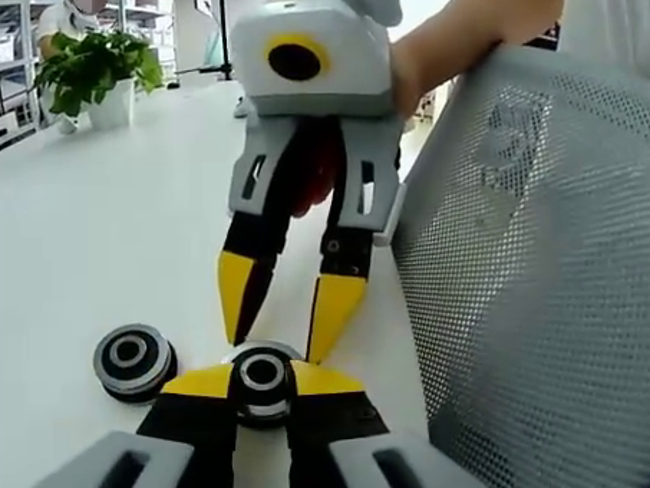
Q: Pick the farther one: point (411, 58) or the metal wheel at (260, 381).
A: Point (411, 58)
